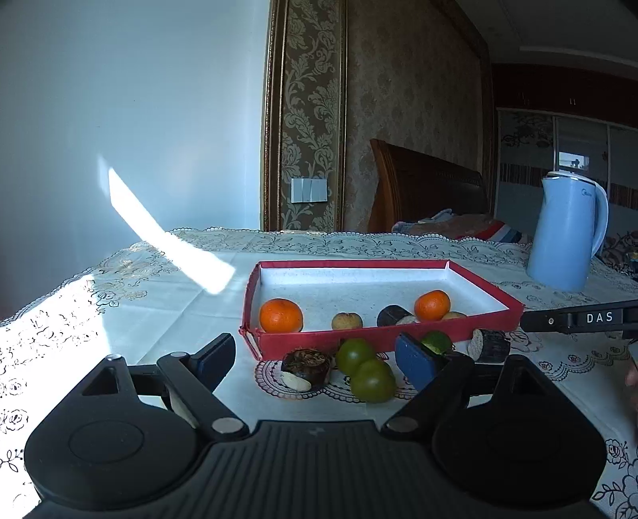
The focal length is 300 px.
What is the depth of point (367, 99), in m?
1.271
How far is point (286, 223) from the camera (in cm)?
107.0
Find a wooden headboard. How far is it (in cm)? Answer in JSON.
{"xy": [417, 186], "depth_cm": 152.4}
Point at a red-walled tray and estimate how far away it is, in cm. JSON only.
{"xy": [329, 287], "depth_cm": 42.5}
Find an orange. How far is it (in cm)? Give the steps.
Position in the image: (280, 316)
Opposite edges: (259, 315), (302, 315)
Span in pixels = 302 - 259 = 43 px
Real span ~ 4.2 cm
Depth = focal length * real span / span in pixels = 300 * 4.2 / 43 = 29.3 cm
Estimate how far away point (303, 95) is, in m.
0.973
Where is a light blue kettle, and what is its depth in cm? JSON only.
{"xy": [566, 201], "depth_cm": 41.3}
